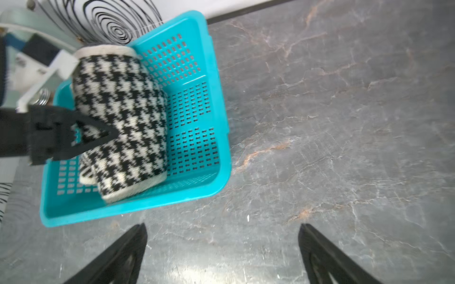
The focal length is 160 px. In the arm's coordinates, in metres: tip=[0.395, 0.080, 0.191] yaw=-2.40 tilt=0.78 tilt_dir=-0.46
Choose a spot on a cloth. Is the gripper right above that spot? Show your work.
Cloth: pixel (119, 96)
Going straight down, the gripper lands at: (260, 203)
Error right in the picture: about -0.206 m
Error up in the picture: about 0.155 m
Picture right, in the arm's axes = (cos(yaw), sin(yaw)) = (cos(-2.40), sin(-2.40)) = (-0.737, -0.675)
Picture up, in the arm's axes = (-sin(yaw), cos(yaw)) = (0.675, -0.737)
Move = error right * picture right + error up * picture up = -0.206 * (-0.737, -0.675) + 0.155 * (0.675, -0.737) = (0.256, 0.025) m
New position = tip + move = (0.395, 0.080) + (0.256, 0.025) = (0.651, 0.105) m
Length of the move = sqrt(0.256^2 + 0.025^2) = 0.257 m
Lined up (within 0.02 m)? 0.257 >= 0.02, so no
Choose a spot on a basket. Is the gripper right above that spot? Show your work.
Basket: pixel (176, 52)
Going straight down, the gripper lands at: (260, 203)
Error right in the picture: about -0.134 m
Error up in the picture: about 0.248 m
Picture right, in the arm's axes = (cos(yaw), sin(yaw)) = (cos(-2.40), sin(-2.40)) = (-0.737, -0.675)
Picture up, in the arm's axes = (-sin(yaw), cos(yaw)) = (0.675, -0.737)
Move = error right * picture right + error up * picture up = -0.134 * (-0.737, -0.675) + 0.248 * (0.675, -0.737) = (0.266, -0.092) m
New position = tip + move = (0.395, 0.080) + (0.266, -0.092) = (0.661, -0.012) m
Length of the move = sqrt(0.266^2 + (-0.092)^2) = 0.281 m
Lined up (within 0.02 m)? 0.281 >= 0.02, so no
